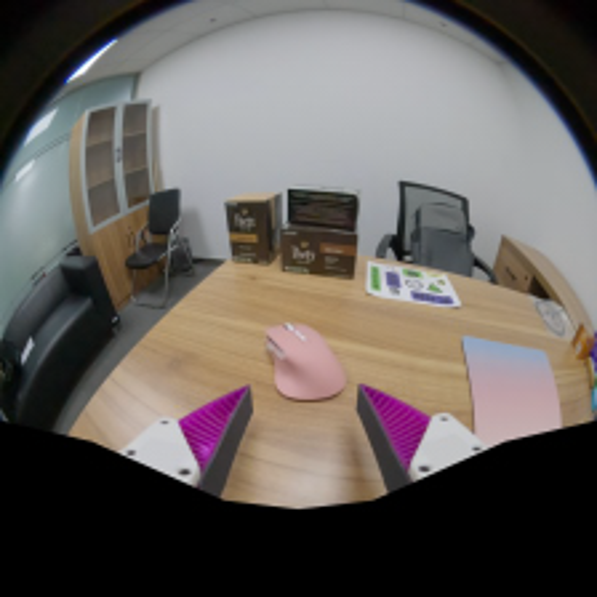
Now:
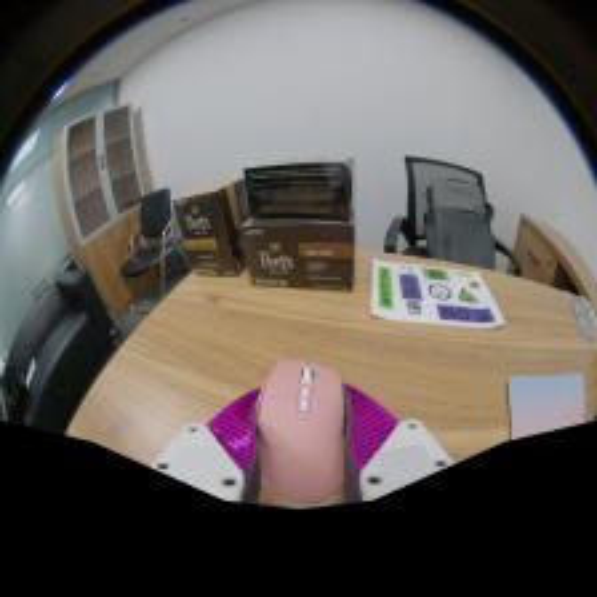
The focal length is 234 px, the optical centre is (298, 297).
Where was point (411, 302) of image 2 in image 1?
[393, 288]
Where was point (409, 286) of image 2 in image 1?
[391, 279]
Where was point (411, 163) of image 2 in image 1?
[404, 187]
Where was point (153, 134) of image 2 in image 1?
[168, 134]
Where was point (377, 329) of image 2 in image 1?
[369, 301]
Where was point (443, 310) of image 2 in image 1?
[415, 295]
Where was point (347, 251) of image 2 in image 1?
[352, 251]
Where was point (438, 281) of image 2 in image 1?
[413, 277]
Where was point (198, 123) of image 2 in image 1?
[213, 130]
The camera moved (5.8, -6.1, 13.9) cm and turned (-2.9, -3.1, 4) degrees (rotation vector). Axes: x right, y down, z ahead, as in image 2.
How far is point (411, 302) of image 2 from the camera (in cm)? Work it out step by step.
In image 1: (393, 288)
Lens distortion: too large to triangulate
Depth by eye ≈ 28.8 cm
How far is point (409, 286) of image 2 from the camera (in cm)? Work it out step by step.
In image 1: (391, 279)
Lens distortion: too large to triangulate
Depth by eye ≈ 31.6 cm
